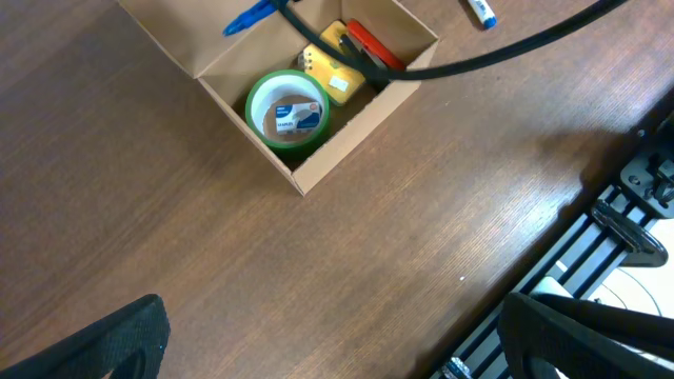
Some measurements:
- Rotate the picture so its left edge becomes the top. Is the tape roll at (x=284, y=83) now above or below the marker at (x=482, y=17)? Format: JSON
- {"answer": "above"}
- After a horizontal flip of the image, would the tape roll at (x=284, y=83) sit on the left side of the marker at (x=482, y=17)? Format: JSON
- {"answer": "no"}
